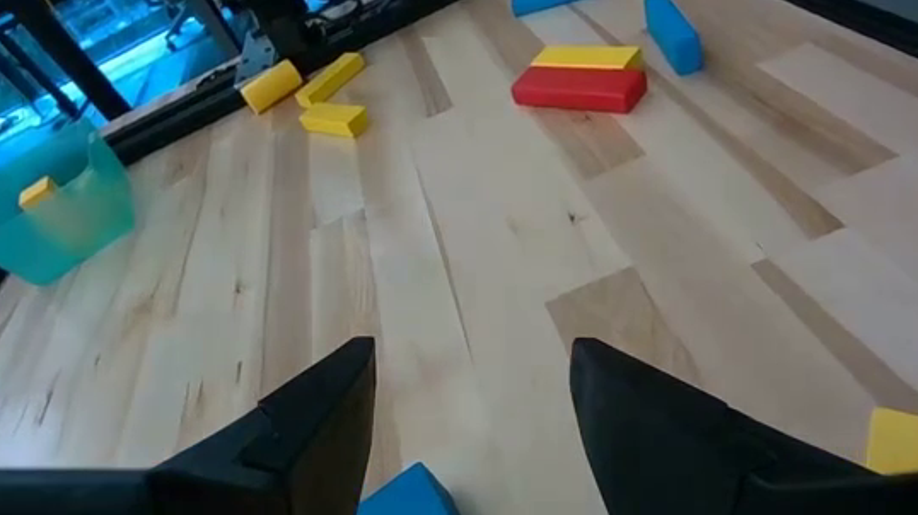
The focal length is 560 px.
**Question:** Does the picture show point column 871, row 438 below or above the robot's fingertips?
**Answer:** Below

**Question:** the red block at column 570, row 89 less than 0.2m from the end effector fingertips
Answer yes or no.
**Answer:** No

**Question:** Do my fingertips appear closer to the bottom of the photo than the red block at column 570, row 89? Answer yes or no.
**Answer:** Yes

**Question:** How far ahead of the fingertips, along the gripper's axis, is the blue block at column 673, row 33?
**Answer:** 28.4cm

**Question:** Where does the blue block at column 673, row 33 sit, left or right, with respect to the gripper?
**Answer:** Right

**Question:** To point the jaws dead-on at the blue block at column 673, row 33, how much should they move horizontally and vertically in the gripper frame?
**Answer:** 14.6cm right, 7.7cm up

